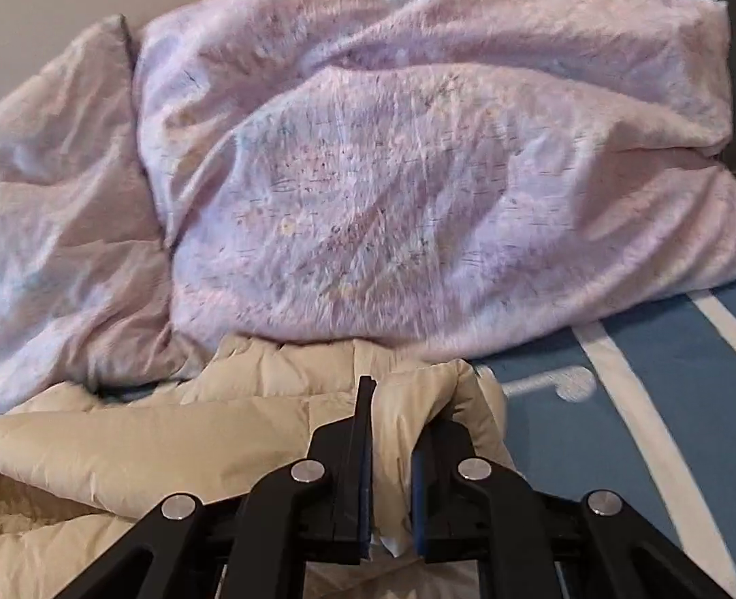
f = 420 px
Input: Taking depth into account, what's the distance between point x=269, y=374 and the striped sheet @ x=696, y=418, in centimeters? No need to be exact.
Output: 32 cm
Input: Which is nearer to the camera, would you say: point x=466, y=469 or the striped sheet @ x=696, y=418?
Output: point x=466, y=469
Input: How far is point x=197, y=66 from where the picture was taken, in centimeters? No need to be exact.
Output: 25 cm
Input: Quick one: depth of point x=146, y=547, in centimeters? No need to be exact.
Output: 5 cm
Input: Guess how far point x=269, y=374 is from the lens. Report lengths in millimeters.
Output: 308 mm
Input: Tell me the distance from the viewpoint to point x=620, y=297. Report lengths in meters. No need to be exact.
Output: 0.29 m
